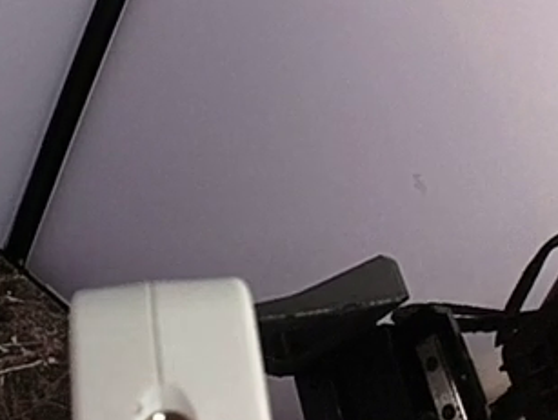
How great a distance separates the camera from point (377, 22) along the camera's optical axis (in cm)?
73.8

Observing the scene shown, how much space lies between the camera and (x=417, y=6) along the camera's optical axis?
0.72m

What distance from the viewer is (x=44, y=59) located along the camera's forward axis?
2.685 ft

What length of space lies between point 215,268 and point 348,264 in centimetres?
19.0

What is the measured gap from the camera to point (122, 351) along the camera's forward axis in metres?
0.07

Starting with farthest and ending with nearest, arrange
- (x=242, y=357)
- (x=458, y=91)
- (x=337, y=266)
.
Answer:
(x=337, y=266) → (x=458, y=91) → (x=242, y=357)

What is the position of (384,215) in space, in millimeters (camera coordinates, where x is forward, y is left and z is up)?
(765, -130, -8)

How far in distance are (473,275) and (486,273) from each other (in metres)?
0.02

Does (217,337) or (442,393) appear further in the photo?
(442,393)

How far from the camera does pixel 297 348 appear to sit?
222 millimetres

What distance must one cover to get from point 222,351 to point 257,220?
76.6 centimetres

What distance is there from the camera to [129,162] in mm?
899

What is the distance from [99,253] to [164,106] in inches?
10.09

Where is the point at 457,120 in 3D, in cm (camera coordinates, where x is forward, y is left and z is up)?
(71.7, -21.3, 10.1)

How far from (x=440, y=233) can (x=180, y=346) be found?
0.71 m

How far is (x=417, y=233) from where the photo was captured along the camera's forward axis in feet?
2.47

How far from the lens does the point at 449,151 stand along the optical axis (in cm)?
72.6

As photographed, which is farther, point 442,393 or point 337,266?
point 337,266

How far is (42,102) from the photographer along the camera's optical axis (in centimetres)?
86.7

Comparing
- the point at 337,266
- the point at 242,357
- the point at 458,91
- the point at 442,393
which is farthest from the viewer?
the point at 337,266

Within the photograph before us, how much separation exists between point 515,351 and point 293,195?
2.051ft

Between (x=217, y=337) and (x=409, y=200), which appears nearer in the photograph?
(x=217, y=337)

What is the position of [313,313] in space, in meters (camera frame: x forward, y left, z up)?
(0.206, -0.012, -0.034)
